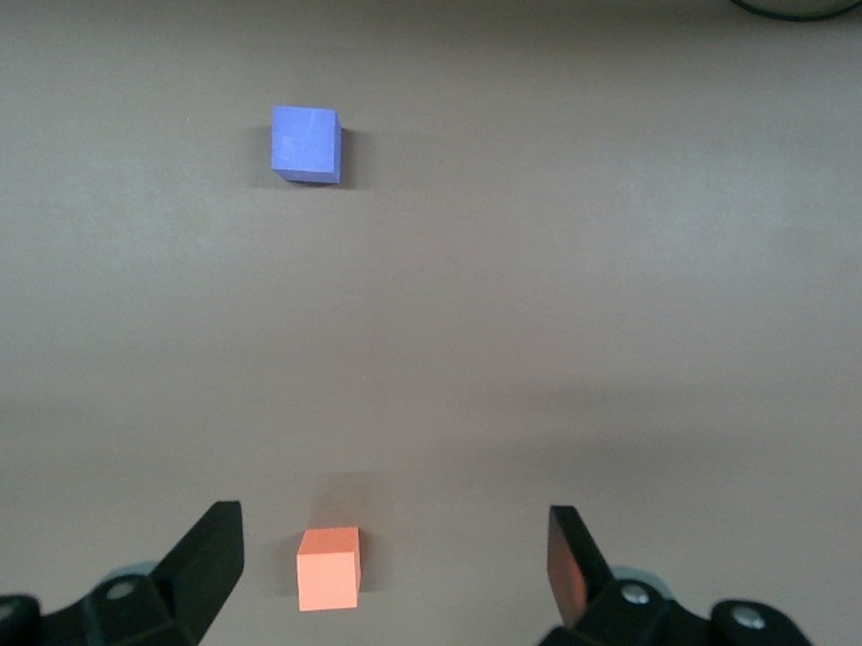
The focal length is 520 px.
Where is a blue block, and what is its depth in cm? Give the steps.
Position in the image: (306, 133)
Edges: (272, 144), (340, 144)
Size in the image = 340 - 272 = 68 px
Actual size ≈ 6.3 cm
Distance from the camera = focal length · actual size / size in the image = 520 · 6.3 / 68 = 48.2 cm
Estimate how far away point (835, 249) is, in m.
0.619
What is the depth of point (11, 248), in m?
0.540
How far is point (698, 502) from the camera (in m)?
0.635
